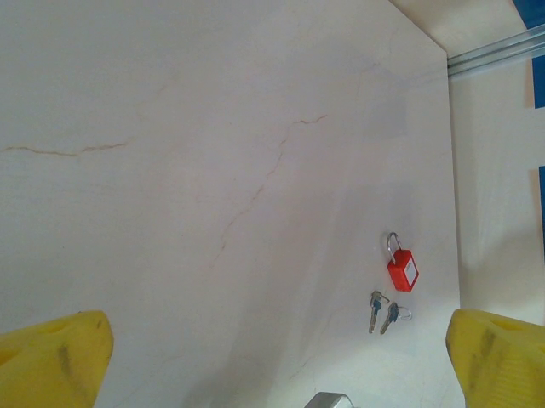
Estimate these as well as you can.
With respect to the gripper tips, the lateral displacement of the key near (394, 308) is 16.4 centimeters right.
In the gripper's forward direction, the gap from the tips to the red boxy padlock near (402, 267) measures 29.7 centimeters.
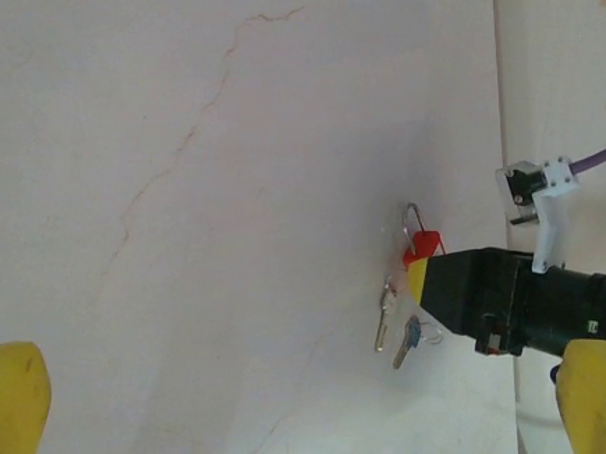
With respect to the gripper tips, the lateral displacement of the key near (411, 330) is 9.6 centimeters right.
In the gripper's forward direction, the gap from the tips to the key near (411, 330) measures 28.7 centimeters.
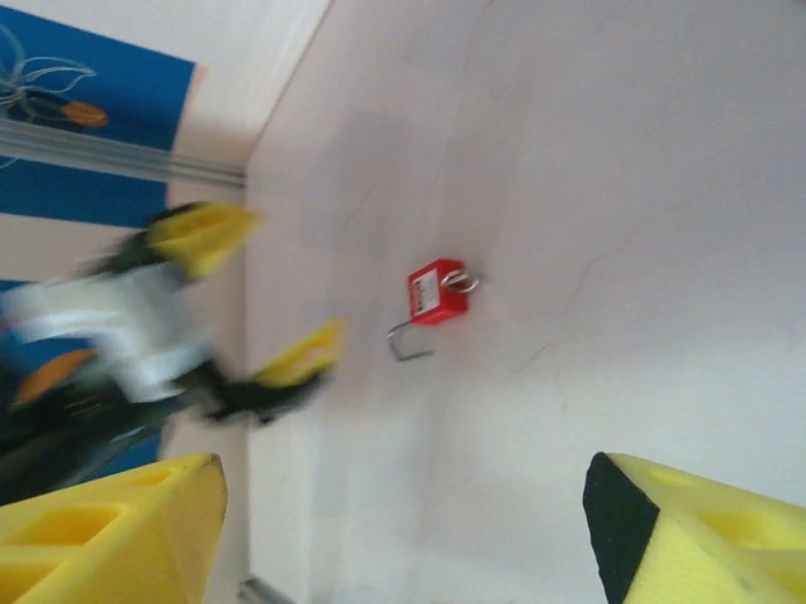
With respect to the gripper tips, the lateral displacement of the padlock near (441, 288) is 2.4 centimeters right.
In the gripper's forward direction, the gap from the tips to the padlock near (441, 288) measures 23.7 centimeters.
